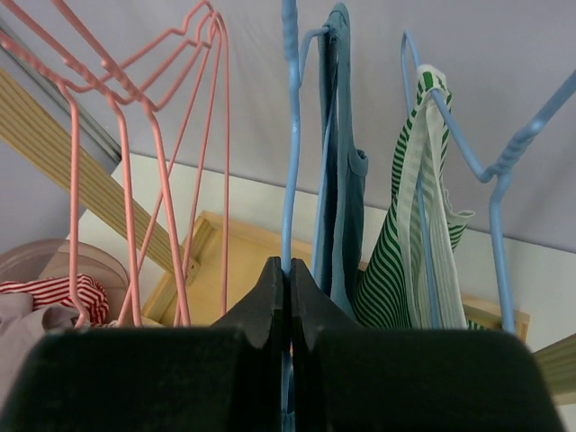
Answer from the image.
Prompt: How far is the spot at <425, 274> from me, looking through this camera? Round it.
Response: Approx. 27 centimeters

Prompt: Guess how far the spot at <282, 41> is from the lens. Round it.
Response: Approx. 43 centimeters

Prompt: What depth does the camera see the spot at <235, 236> at? Round it.
Response: Approx. 70 centimeters

